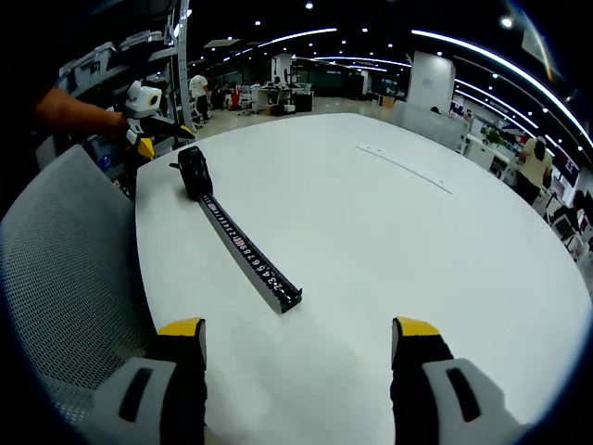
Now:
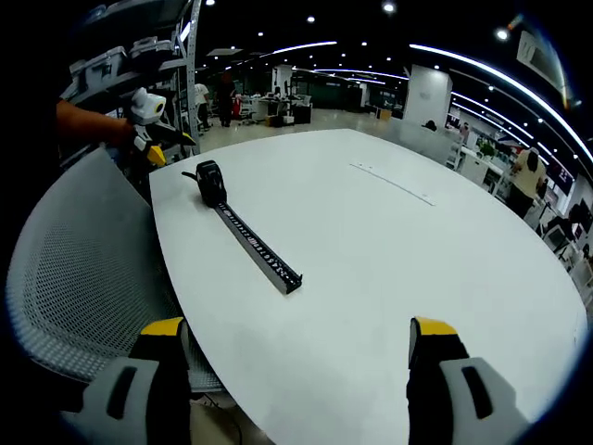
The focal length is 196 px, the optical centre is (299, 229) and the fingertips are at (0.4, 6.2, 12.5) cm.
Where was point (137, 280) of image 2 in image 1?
[111, 292]
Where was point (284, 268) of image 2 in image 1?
[279, 278]
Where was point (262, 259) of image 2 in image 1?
[250, 266]
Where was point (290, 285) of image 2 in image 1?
[285, 303]
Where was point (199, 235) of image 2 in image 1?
[181, 234]
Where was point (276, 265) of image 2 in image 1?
[268, 274]
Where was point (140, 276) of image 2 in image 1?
[114, 288]
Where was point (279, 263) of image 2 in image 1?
[272, 272]
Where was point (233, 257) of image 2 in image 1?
[218, 261]
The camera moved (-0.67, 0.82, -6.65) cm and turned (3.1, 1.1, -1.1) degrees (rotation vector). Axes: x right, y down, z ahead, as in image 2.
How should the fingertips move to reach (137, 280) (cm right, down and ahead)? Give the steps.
In image 1: (111, 292)
Lens distortion: too large to triangulate
Estimated depth ≈ 19.6 cm
Right of the camera ≈ -22.5 cm
Down from the camera ≈ 7.1 cm
From the fingertips = (right, down, depth) - fingertips = (-22.5, 7.1, 19.6) - (0.4, 6.2, 12.5) = (-22.9, 0.9, 7.1) cm
Between the fingers? no
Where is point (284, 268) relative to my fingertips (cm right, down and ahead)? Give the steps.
In image 1: (279, 278)
Lens distortion: small
Without the rotation = (279, 278) rotated by (-3.1, -1.1, 1.1) degrees = (274, 289)
Disparity in y = 289 - 268 = 21 px
Pixels from centre = 289 - 229 = 60 px
Depth = (focal length · move down - pixels from centre · move ahead) / disparity = (196 · 0.82 - 60 · (-6.65)) / 21 = (160.72 - (-399)) / 21 = 559.72 / 21 = 26.7 cm
Right of the camera = (x - centre x) · depth / focal length = (284 - 299) · 26.7 / 196 = -2.0 cm
Down from the camera = (y - centre y) · depth / focal length = (268 - 229) · 26.7 / 196 = 5.3 cm
From the fingertips = (right, down, depth) - fingertips = (-2.0, 5.3, 26.7) - (0.4, 6.2, 12.5) = (-2.4, -0.9, 14.2) cm
Between the fingers? no
